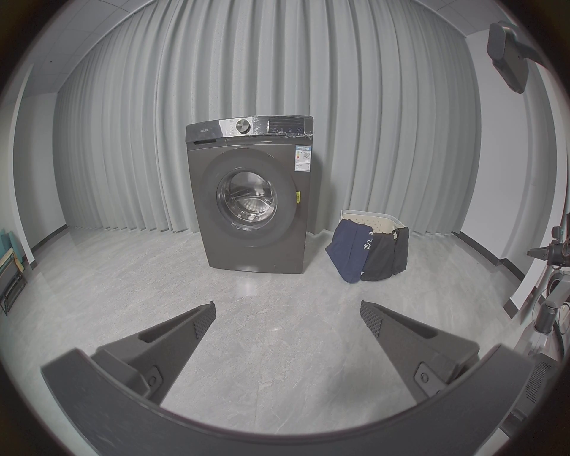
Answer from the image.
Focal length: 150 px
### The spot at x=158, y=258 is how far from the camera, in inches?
38.9 inches

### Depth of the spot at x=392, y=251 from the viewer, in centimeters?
72.8 centimeters

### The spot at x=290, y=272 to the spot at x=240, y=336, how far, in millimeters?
453 millimeters

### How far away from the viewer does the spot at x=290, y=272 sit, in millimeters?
904 millimeters

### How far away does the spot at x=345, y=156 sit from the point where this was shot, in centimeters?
110.5 centimeters

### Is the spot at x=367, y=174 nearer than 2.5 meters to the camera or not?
yes

